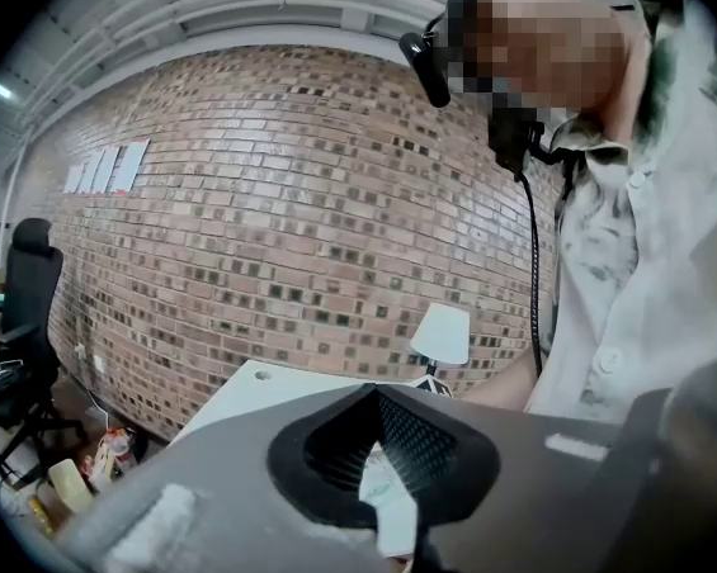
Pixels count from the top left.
What's the camera's distance to point x=418, y=162? (in cm) 70.7 cm
Please give distance of point x=380, y=140 from the lamp at x=442, y=332. (in cm) 79.3 cm
Camera-to-lamp at x=442, y=332 range? (in cm) 58.0 cm
Please tell me the depth of point x=278, y=379 as seen from the camera. (in cm) 58.4 cm
please estimate depth for point x=406, y=351
(in cm) 72.9 cm
the depth at point x=333, y=219? (in cm) 67.8 cm
